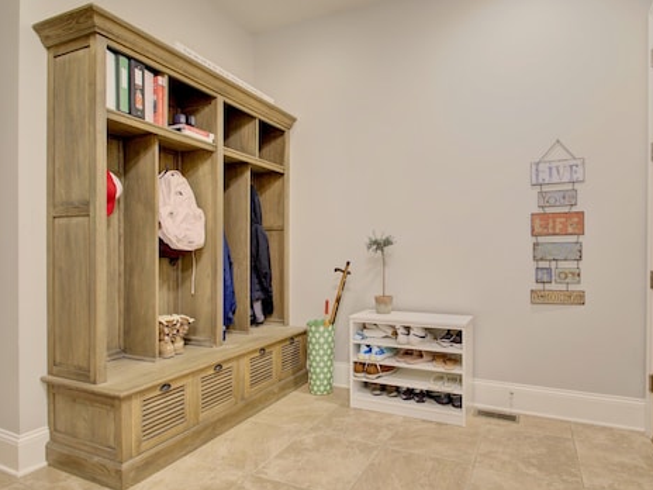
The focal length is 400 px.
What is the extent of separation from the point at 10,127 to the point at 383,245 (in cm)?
220

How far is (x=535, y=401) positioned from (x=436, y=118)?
2.08m

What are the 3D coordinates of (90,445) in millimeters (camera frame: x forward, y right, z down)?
(2018, -1105, 955)

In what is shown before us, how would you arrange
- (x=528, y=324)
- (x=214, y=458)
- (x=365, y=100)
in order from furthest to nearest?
(x=365, y=100)
(x=528, y=324)
(x=214, y=458)

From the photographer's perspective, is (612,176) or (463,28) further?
(463,28)

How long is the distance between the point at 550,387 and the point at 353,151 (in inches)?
87.6

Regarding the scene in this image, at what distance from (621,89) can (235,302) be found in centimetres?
294

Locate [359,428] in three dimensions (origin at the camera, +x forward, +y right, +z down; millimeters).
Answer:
(2434, 213, 1131)

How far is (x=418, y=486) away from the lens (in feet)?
5.92

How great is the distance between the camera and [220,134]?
9.11 ft

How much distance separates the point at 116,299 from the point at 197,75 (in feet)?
4.65

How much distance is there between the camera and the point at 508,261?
262 cm

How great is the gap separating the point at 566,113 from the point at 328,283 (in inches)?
83.0

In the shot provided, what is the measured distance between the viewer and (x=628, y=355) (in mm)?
2275

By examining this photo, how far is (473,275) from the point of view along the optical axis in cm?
273

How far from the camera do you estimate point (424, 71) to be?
9.65 ft

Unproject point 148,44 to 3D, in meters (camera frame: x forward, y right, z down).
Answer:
(2.28, -0.93, -1.07)

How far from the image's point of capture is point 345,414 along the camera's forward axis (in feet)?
8.69

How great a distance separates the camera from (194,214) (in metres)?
2.70

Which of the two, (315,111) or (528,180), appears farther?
(315,111)

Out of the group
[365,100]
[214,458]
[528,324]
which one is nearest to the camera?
[214,458]

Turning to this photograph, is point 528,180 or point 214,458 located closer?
point 214,458

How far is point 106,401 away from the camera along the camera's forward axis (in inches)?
77.4
